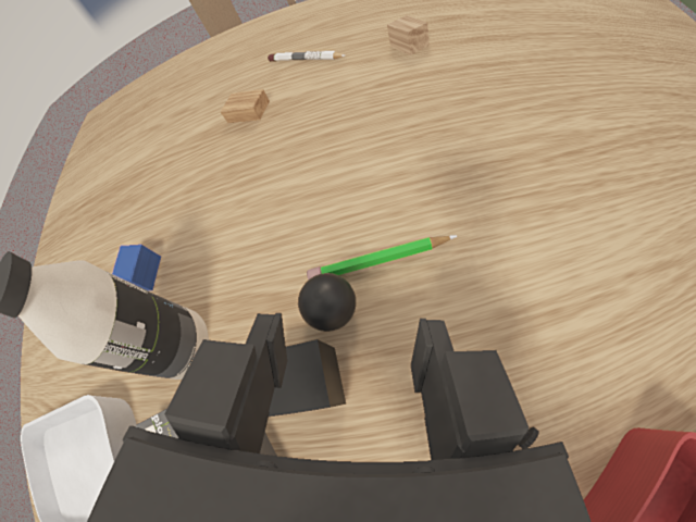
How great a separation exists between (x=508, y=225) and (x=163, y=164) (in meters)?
0.349

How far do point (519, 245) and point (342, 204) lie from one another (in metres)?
0.132

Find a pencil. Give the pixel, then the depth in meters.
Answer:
[381,256], 0.211 meters

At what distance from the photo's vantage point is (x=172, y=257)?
0.863 ft

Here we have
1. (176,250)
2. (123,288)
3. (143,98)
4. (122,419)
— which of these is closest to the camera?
(123,288)

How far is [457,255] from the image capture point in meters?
0.209

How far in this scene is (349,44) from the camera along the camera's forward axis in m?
0.329

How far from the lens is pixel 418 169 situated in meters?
0.241

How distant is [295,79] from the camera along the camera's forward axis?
32.0 cm

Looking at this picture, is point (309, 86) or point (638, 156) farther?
point (309, 86)

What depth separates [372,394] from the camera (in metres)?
0.188

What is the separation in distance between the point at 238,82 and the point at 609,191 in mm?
409

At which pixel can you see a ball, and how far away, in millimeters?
(326, 302), 180 millimeters

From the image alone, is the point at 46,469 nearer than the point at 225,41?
Yes

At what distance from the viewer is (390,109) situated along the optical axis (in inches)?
10.67

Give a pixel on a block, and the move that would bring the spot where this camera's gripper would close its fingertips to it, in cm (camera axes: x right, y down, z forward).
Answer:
(309, 380), offset (-2.1, 3.4, 4.9)

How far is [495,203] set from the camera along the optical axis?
8.51 inches

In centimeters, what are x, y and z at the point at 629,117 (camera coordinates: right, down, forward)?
(27.9, -14.2, 21.6)

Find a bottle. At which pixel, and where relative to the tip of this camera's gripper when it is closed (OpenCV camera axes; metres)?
(100,318), offset (-0.127, 0.000, 0.017)

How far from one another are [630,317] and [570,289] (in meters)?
0.053

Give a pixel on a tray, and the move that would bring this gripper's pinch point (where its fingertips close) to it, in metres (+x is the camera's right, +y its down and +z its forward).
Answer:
(73, 455), offset (-0.282, 0.170, 0.093)

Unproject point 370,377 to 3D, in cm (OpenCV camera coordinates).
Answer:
(1.4, 7.2, 19.2)
